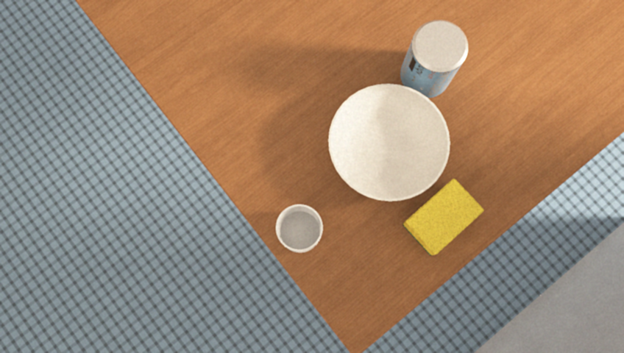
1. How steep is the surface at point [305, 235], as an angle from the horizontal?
0 degrees
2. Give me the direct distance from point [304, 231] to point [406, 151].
0.188 metres
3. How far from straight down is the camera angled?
12 degrees
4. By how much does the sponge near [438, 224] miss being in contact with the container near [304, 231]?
0.115 metres
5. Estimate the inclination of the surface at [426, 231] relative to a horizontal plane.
0 degrees
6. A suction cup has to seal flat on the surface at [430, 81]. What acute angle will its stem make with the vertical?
90 degrees
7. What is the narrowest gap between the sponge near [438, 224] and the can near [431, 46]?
0.129 metres
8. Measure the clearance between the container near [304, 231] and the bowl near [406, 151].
0.057 metres
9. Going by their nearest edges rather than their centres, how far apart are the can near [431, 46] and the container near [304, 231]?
0.230 metres
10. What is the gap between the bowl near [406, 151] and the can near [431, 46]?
0.009 metres
